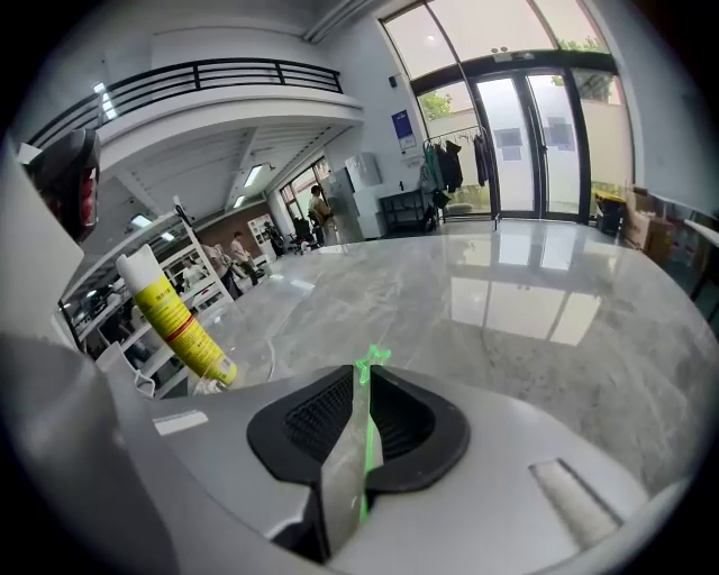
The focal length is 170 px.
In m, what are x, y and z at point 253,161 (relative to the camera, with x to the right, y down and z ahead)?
(-2.214, -2.543, 2.695)

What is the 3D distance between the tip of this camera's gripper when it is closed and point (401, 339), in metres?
0.117

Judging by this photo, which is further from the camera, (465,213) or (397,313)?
(465,213)

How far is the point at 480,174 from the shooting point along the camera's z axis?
5.810 ft

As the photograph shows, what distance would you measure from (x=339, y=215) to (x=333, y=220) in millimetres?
285

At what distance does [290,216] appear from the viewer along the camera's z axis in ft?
16.851

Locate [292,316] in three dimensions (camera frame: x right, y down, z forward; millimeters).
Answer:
(-143, 66, 339)

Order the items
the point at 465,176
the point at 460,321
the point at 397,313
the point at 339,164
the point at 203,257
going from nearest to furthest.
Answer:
the point at 460,321
the point at 397,313
the point at 203,257
the point at 465,176
the point at 339,164

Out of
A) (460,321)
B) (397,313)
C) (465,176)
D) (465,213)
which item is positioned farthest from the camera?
(465,213)

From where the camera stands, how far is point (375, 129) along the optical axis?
2451 mm

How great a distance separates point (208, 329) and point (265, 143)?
3717 mm

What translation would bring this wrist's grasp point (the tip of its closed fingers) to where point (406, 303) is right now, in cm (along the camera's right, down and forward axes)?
(7.8, -2.2, 15.6)

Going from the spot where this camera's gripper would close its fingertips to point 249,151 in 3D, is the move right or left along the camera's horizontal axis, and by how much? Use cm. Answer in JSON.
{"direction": "left", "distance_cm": 187.0}

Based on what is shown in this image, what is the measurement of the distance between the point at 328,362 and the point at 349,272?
0.863ft

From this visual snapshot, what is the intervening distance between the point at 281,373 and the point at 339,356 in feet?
0.299

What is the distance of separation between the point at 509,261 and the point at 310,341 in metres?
0.383

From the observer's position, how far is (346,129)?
2746 millimetres

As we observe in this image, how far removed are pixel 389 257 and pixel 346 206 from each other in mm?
3392

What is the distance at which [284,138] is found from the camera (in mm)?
2600

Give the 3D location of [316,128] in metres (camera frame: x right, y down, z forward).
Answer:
(-0.914, -3.194, 2.692)

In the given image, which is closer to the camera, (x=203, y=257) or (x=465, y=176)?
(x=203, y=257)

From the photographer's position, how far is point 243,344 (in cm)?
30.3

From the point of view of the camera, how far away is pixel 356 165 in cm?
276.4

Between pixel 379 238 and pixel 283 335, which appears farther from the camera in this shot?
pixel 379 238

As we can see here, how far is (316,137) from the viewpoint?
10.171 ft

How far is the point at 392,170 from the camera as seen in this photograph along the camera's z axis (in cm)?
275.8

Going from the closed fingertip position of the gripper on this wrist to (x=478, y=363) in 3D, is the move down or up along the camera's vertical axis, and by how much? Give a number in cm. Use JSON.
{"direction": "down", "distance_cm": 2.7}
